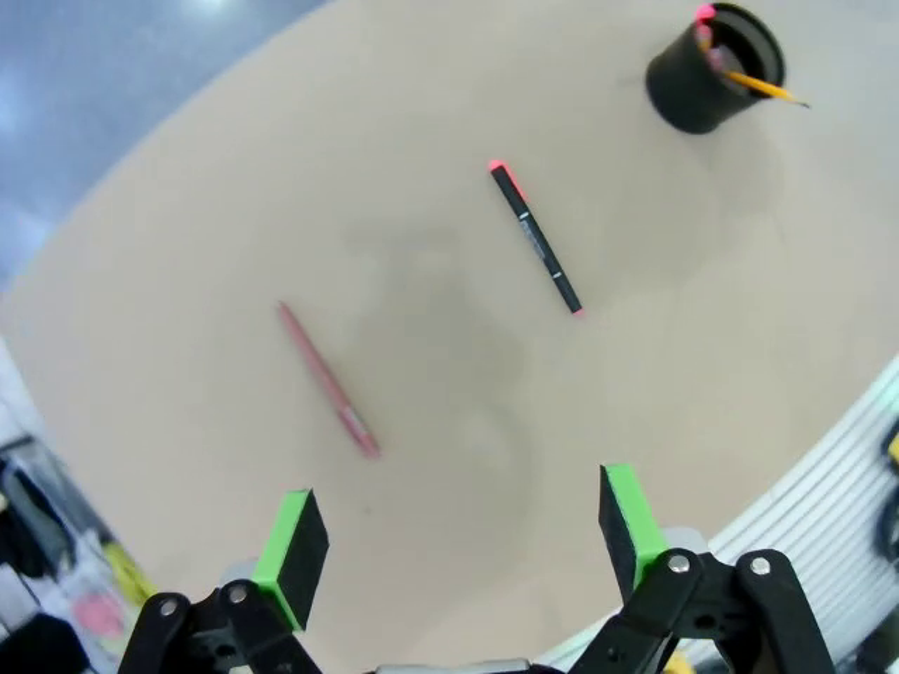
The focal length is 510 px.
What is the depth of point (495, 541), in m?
0.413
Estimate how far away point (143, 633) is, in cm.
8.5
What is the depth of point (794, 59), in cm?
37.8
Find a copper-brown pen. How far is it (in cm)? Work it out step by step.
Location: (326, 381)
Edge pixels: (278, 306), (375, 456)
Span in pixels = sqrt((375 - 278)^2 + (456 - 306)^2) = 179 px
True span ≈ 14.2 cm
Distance from the camera = focal length * true span / span in pixels = 510 * 14.2 / 179 = 40.5 cm
